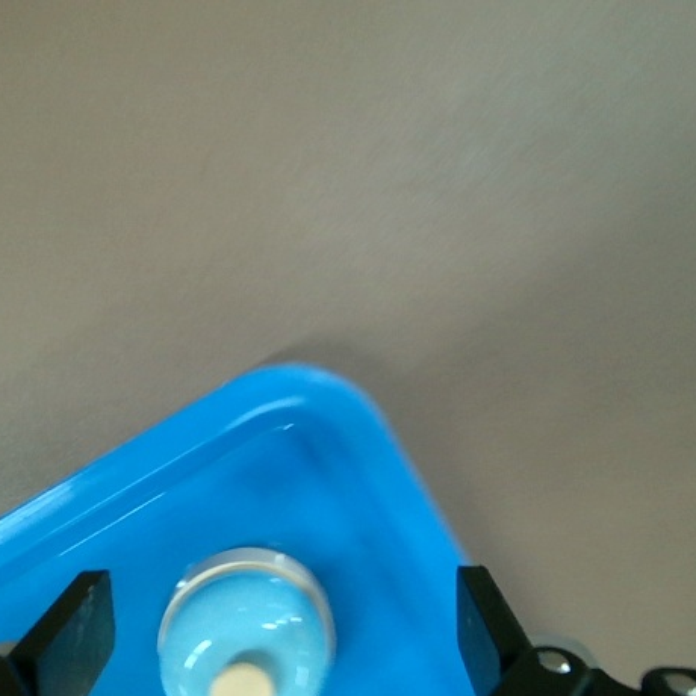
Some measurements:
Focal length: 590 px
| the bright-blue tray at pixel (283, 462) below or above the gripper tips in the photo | above |
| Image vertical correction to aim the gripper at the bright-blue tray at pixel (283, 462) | up |
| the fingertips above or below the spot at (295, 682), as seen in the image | above |
